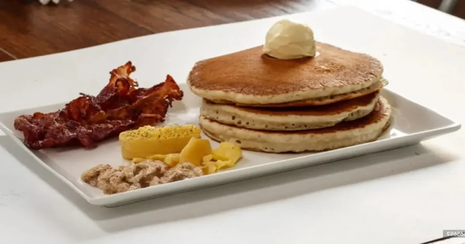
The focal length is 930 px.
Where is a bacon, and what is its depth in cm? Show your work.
Position in the image: (101, 113)
Endpoints: (24, 138), (179, 88)
Size in pixels = sqrt((179 - 24)^2 + (138 - 88)^2) = 163 px
True size ≈ 12.4 cm
Distance from the camera = focal length * true size / size in pixels = 930 * 12.4 / 163 = 70.7 cm
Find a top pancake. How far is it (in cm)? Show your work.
Position in the image: (282, 75)
Endpoints: (187, 80), (381, 70)
Size in pixels = sqrt((381 - 187)^2 + (80 - 70)^2) = 194 px
True size ≈ 14.6 cm
Distance from the camera = focal length * true size / size in pixels = 930 * 14.6 / 194 = 70.0 cm
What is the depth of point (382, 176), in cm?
65.2
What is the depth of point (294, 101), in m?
0.674
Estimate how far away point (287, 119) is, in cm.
67.3
